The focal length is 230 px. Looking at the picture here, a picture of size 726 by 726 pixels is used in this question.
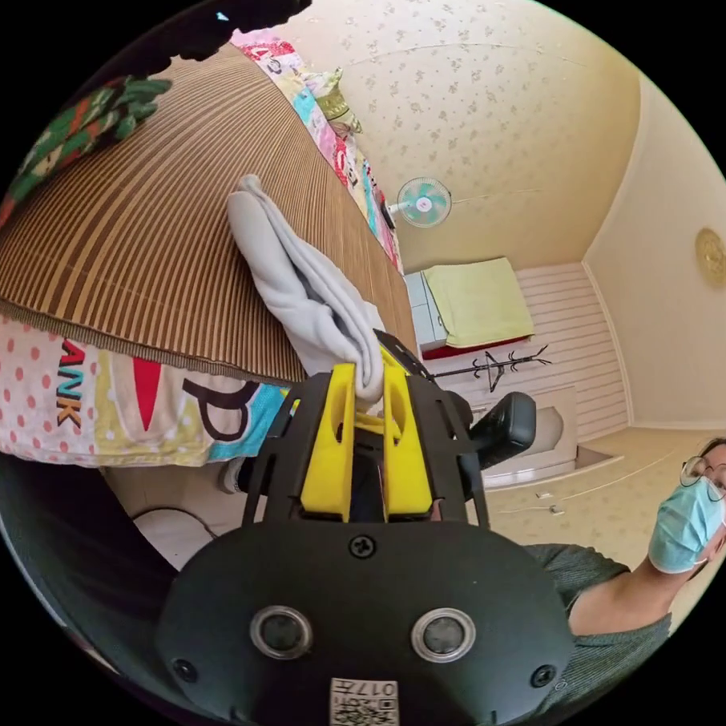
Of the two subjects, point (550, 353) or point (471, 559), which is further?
point (550, 353)

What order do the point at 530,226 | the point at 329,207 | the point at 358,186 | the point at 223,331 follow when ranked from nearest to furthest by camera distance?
the point at 223,331
the point at 329,207
the point at 358,186
the point at 530,226

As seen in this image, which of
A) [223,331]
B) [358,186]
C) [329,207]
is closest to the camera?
[223,331]

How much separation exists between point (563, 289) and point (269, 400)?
3369 millimetres

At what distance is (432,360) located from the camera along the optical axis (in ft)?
8.825

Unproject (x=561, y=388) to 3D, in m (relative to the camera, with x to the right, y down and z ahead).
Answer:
(2.230, 0.265, 1.921)

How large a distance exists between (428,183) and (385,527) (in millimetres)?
1832

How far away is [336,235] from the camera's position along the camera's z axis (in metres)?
0.615

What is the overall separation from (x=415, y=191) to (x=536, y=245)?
1773 mm

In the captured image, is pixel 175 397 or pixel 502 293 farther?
pixel 502 293

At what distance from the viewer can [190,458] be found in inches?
7.19

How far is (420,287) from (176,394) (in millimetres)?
2606

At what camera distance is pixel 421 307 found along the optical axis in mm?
2412

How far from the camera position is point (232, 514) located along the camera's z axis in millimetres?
704

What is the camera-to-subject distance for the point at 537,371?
2.068 meters

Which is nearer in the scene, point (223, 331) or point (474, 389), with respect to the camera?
point (223, 331)

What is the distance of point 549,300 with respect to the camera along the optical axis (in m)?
2.144

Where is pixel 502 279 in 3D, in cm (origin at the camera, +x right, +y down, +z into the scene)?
(159.2, -98.4, 220.3)

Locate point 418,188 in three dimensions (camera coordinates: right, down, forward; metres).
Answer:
(0.379, -1.240, 1.294)

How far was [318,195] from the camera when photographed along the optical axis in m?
0.554

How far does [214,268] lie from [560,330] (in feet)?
10.221

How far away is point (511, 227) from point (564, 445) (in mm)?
2471

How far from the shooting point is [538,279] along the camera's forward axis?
2.244m
